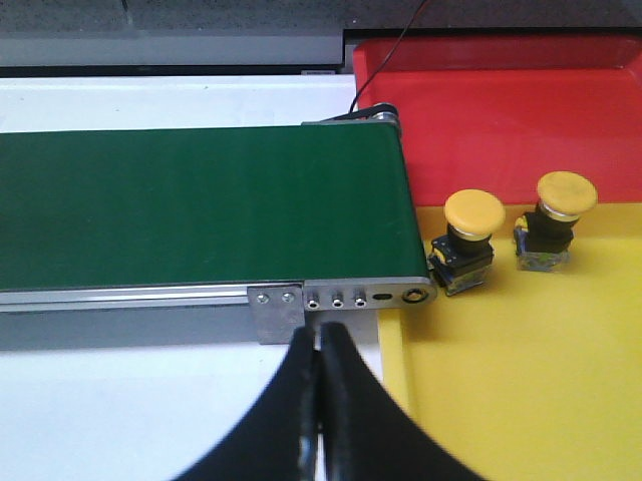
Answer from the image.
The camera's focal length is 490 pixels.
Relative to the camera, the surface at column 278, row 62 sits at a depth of 22.2in.
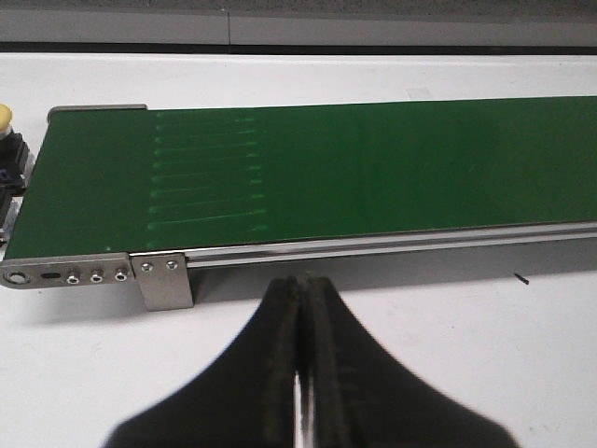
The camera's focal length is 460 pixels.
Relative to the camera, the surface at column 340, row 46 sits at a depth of 24.1in.
